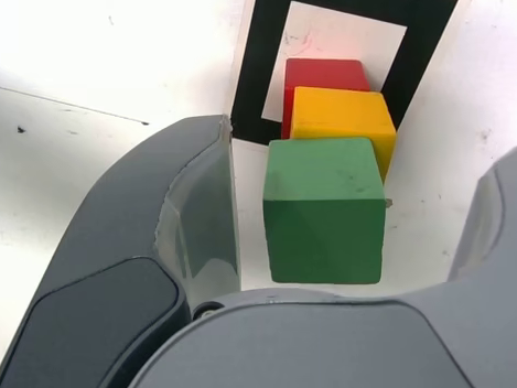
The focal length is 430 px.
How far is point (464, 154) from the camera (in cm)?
25.3
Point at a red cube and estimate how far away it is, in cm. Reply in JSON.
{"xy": [302, 73], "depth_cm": 22.0}
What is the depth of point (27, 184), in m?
0.317
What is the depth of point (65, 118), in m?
0.281
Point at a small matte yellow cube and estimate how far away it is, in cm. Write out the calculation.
Location: (327, 114)
Endpoints: (291, 127), (395, 137)
Apparent span = sqrt((395 - 291)^2 + (137 - 127)^2) = 104 px
Real span: about 4.1 cm
Depth = focal length * real span / apparent span = 430 * 4.1 / 104 = 17.0 cm
